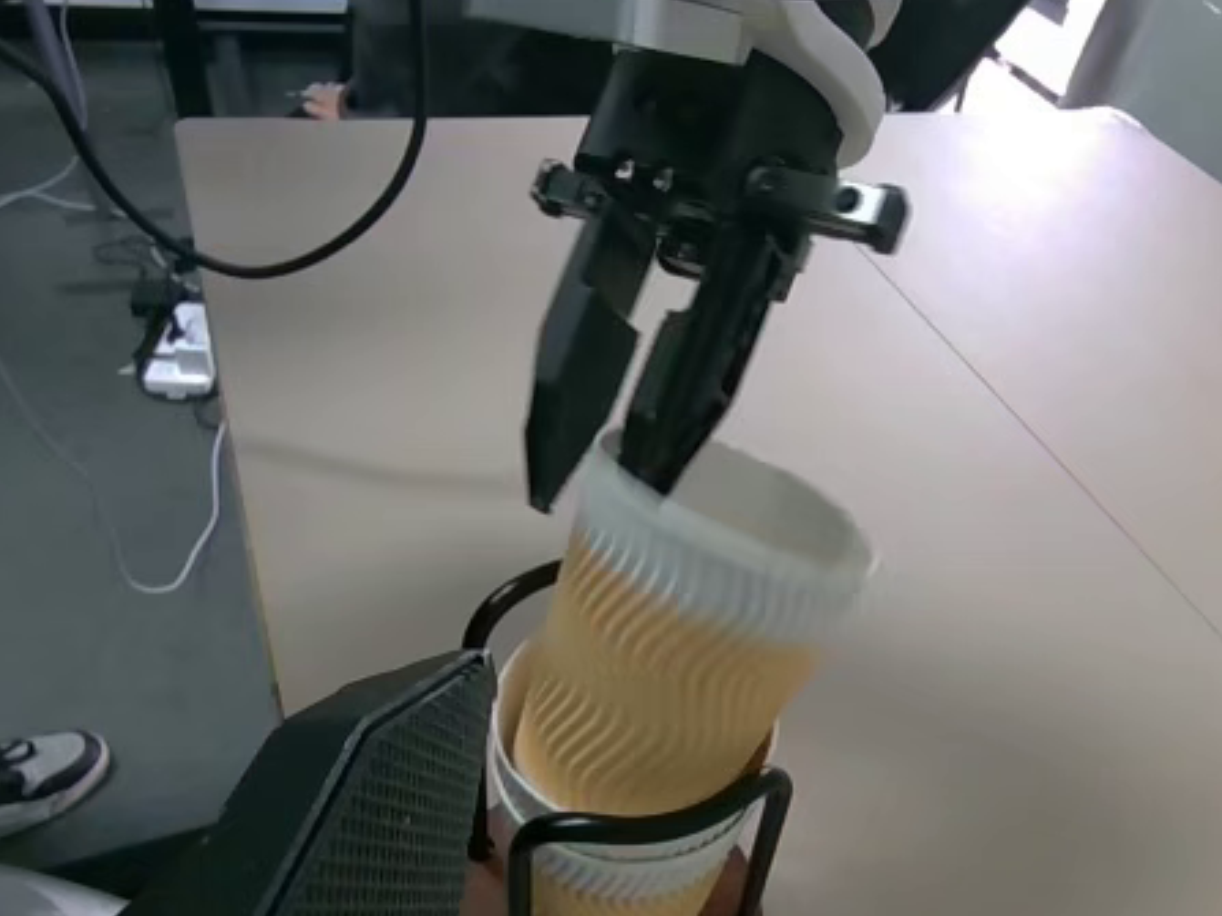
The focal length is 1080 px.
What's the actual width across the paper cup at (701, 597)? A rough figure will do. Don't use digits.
six centimetres
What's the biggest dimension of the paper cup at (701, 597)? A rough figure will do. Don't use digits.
nine centimetres
